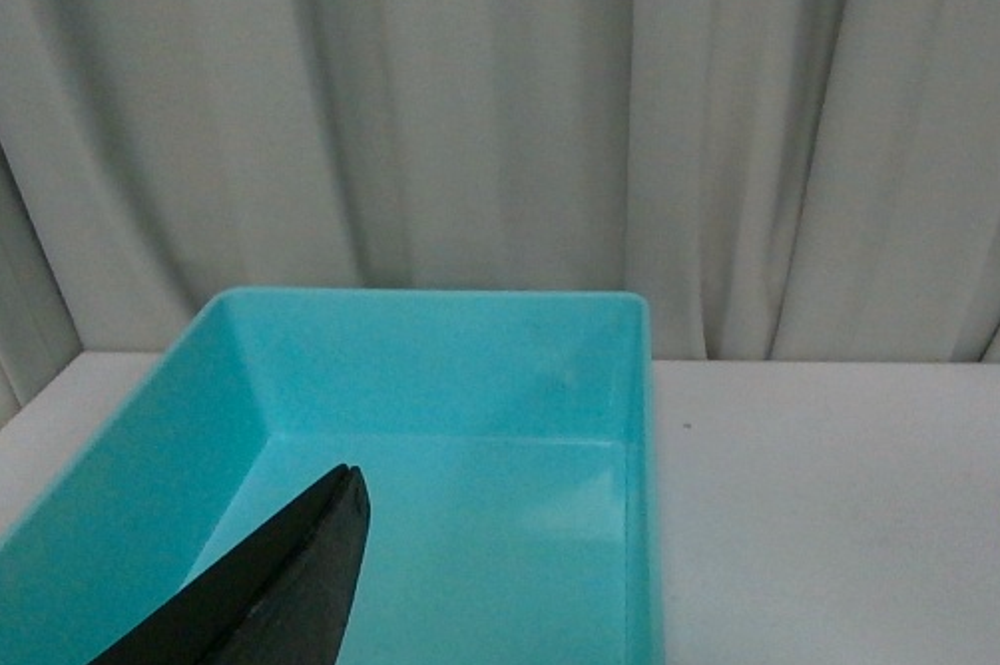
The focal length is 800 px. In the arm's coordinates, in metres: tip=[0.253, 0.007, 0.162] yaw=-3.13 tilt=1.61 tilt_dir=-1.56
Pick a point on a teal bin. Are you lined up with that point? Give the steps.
Teal bin: at (640, 411)
Where the gripper would land, going straight down: below the picture
Gap right in the picture ~ 0.013 m
Gap up in the picture ~ 0.231 m
Picture right, in the arm's axes = (cos(yaw), sin(yaw)) = (cos(-3.13), sin(-3.13)) = (-1.000, -0.012)
Picture up, in the arm's axes = (-sin(yaw), cos(yaw)) = (0.012, -1.000)
Move = gap right * picture right + gap up * picture up = 0.013 * (-1.000, -0.012) + 0.231 * (0.012, -1.000) = (-0.010, -0.231) m
Target = tip + move = (0.253, 0.007) + (-0.010, -0.231) = (0.243, -0.224) m
Length of the move = sqrt((-0.010)**2 + (-0.231)**2) = 0.231 m
Lined up (within 0.02 m)? 0.231 >= 0.02, so no
